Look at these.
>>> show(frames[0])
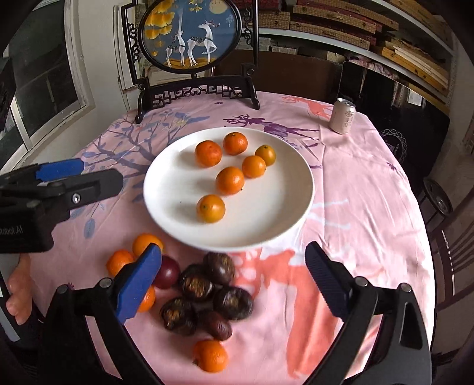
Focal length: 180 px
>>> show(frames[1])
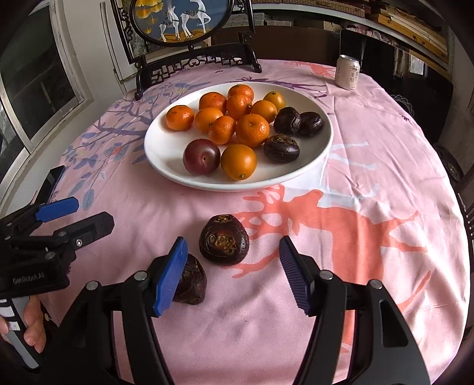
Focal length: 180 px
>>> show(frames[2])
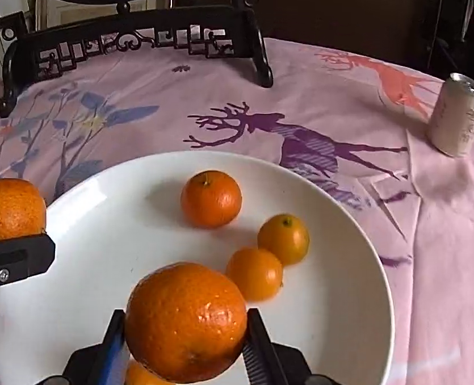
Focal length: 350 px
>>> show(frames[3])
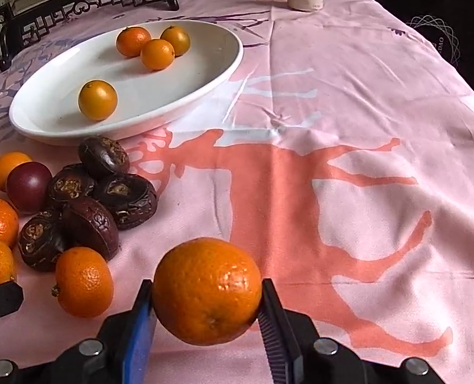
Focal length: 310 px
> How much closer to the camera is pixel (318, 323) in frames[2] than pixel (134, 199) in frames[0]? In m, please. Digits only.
0.059
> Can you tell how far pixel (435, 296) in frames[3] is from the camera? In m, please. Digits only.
0.140
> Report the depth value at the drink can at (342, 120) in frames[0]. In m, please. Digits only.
0.389
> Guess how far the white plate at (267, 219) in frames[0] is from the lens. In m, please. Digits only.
0.241
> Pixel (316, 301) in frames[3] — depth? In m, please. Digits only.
0.150
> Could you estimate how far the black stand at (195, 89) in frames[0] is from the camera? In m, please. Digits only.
0.514
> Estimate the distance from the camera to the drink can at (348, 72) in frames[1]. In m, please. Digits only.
0.314
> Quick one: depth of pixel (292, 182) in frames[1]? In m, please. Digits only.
0.192
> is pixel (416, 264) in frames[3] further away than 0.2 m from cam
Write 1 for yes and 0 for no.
0
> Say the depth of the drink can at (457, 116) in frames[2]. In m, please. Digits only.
0.340
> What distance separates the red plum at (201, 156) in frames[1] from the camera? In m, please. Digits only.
0.178
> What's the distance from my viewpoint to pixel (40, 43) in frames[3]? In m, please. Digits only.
0.526
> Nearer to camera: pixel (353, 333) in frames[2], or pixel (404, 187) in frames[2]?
pixel (353, 333) in frames[2]
